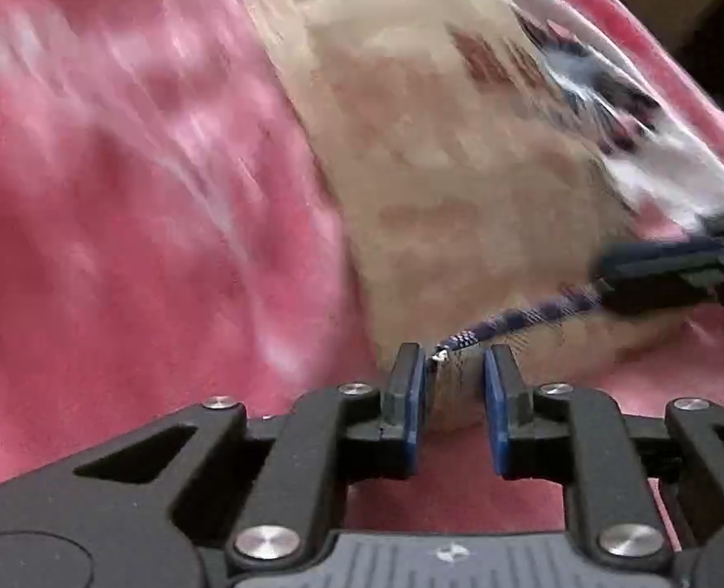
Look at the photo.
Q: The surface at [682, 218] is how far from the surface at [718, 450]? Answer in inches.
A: About 9.1 in.
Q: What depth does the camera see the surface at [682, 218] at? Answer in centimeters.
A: About 27.6 cm.
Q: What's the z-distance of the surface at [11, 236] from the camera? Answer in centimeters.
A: About 13.1 cm.
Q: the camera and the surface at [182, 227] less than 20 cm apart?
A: Yes.
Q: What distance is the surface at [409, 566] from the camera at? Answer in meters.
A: About 0.060 m.
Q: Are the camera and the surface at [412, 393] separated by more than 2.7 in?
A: Yes.
